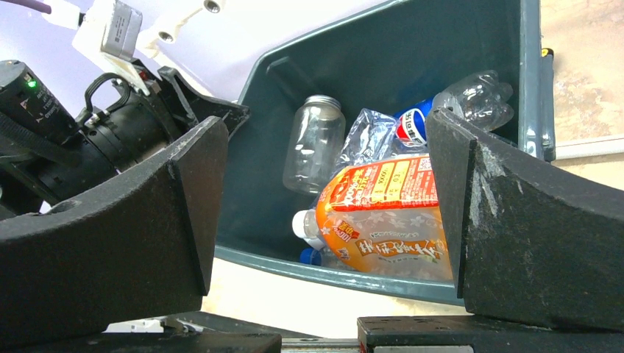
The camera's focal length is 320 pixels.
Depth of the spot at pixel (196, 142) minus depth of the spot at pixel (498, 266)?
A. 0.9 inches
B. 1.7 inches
A
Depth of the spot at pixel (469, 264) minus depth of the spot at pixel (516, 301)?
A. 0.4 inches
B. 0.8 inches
B
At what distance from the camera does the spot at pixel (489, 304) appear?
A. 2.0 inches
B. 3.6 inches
B
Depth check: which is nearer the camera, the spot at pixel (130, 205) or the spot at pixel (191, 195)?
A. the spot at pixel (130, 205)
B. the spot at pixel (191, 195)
A
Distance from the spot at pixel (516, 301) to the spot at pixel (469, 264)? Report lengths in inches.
0.8 inches
